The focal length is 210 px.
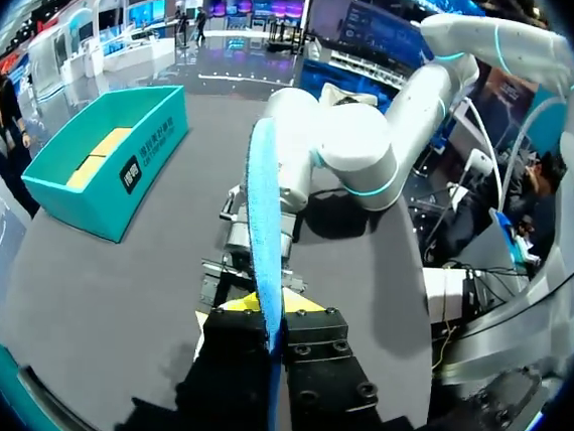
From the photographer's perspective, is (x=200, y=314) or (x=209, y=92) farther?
(x=209, y=92)

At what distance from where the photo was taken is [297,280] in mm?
244

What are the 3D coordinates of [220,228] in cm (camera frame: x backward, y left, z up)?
(-36.5, 11.9, -2.3)

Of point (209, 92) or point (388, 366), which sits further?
point (209, 92)

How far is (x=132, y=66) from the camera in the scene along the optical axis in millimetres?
2797

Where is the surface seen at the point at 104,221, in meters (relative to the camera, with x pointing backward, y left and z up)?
(-0.249, 0.293, -0.011)

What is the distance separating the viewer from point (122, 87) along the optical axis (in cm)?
237.2

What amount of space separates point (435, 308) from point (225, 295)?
69.3 centimetres

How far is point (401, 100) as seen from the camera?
0.291 meters

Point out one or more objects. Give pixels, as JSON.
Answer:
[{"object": "insole", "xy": [264, 202]}]

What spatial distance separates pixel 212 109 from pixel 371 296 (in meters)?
0.685

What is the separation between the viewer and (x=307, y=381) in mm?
55

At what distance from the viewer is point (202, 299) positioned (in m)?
0.235

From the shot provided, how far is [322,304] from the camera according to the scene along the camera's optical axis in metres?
0.315

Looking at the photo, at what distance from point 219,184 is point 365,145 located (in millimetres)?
302

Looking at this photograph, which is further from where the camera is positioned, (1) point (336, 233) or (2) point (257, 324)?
(1) point (336, 233)

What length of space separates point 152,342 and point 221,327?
266mm

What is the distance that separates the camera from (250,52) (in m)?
3.810
